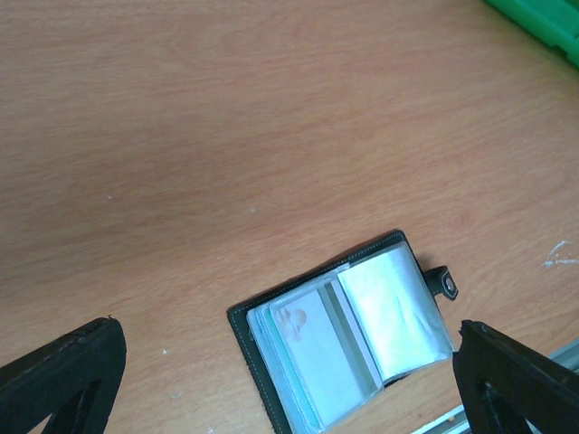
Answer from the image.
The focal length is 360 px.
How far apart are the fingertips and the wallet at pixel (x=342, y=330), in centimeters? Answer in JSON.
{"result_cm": 17.3}

